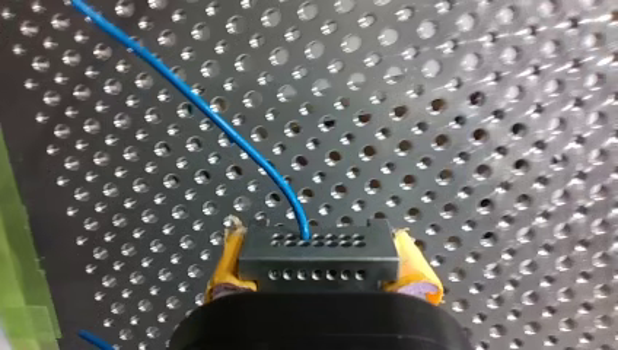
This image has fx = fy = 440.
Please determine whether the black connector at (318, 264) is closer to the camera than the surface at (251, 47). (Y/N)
Y
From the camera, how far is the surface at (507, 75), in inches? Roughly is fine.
9 in
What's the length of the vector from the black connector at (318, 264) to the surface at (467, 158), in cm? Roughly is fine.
16 cm
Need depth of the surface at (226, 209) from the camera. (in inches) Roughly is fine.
11 in
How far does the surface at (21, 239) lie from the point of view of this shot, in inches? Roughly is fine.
11 in
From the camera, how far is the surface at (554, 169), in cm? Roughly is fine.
24 cm
